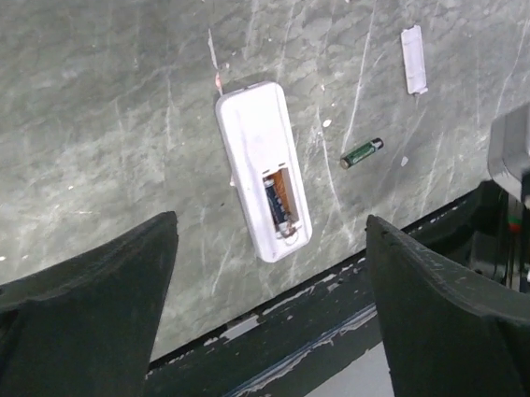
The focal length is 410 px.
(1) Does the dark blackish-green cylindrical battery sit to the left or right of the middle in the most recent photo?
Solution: right
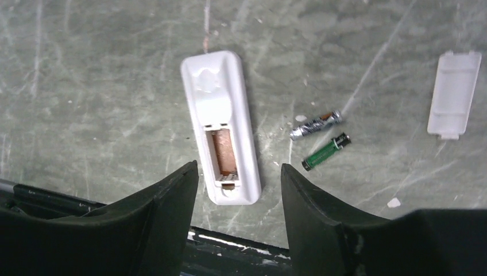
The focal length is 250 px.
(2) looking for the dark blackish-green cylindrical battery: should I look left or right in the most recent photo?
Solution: right
